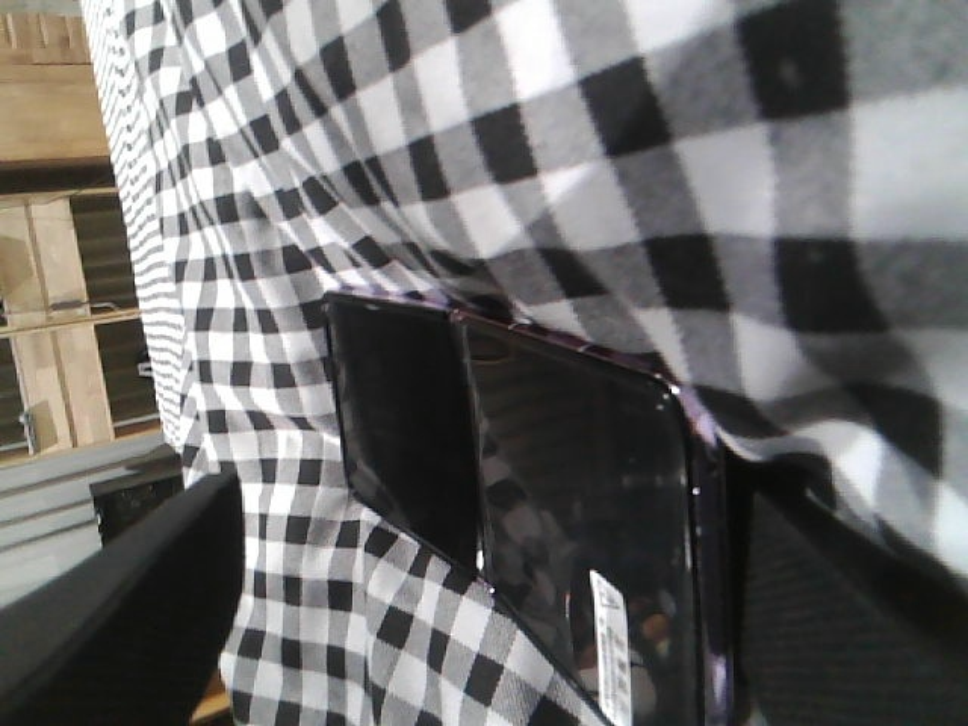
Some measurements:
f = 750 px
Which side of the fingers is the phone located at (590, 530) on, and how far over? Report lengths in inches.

right: 0.7 in

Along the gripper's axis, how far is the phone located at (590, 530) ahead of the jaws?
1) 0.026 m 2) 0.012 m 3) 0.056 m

2

